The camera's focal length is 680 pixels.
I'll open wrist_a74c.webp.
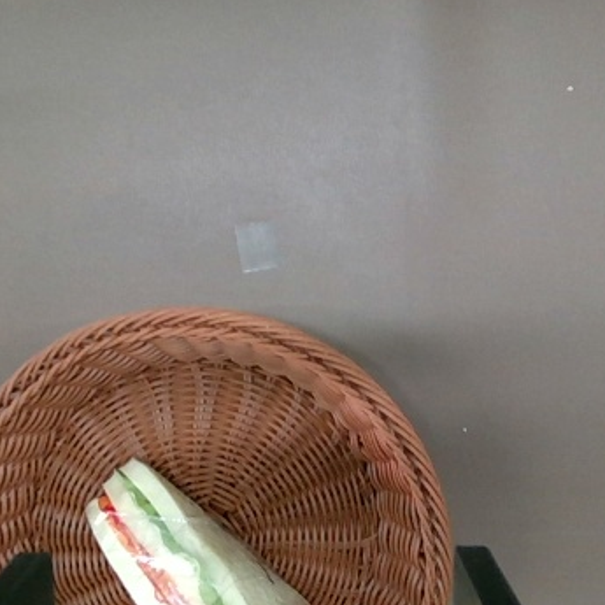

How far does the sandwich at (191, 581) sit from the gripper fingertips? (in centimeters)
21.5 centimeters
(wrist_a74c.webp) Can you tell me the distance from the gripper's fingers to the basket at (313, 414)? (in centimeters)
26.6 centimeters
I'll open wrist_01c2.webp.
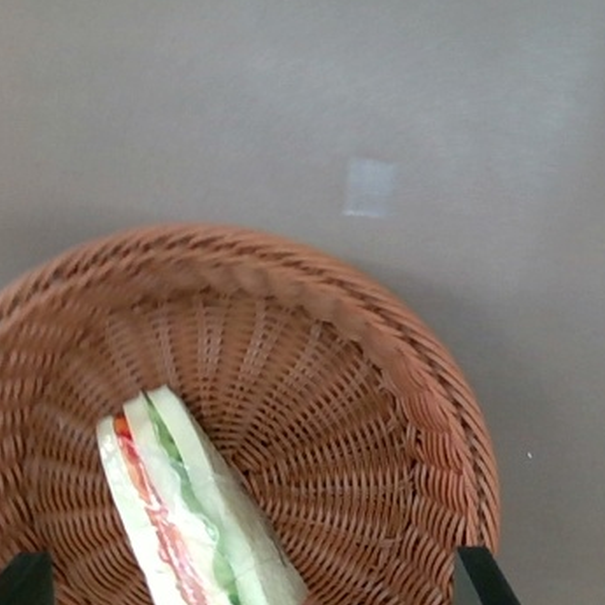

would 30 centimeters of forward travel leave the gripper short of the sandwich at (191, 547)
no
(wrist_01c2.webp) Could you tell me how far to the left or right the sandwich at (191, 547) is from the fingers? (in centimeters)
3.6 centimeters to the left
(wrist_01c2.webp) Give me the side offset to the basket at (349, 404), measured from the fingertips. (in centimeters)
4.1 centimeters to the right
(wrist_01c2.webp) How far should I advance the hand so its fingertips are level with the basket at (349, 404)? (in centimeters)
20.7 centimeters
